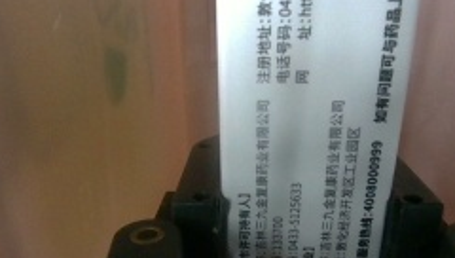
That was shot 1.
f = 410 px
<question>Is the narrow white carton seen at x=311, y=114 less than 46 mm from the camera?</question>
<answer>no</answer>
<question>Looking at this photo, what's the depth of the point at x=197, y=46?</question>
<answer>180 mm</answer>
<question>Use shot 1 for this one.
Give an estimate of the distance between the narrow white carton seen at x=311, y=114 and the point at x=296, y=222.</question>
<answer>22 mm</answer>
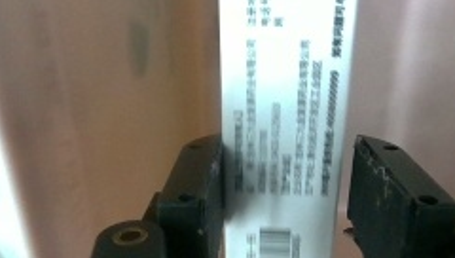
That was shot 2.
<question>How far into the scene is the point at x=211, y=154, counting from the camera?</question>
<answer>93 mm</answer>
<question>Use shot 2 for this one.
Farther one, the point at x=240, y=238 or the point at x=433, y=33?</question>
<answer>the point at x=433, y=33</answer>
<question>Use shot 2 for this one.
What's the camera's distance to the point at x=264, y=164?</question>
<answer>98 mm</answer>
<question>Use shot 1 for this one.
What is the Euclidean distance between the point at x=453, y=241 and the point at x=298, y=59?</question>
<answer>41 mm</answer>
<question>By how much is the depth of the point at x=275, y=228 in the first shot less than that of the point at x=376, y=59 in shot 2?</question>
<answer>99 mm</answer>
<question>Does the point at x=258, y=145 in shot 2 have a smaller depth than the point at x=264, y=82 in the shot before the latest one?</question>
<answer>no</answer>
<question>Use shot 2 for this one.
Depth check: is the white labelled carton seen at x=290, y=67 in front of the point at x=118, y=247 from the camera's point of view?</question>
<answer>no</answer>
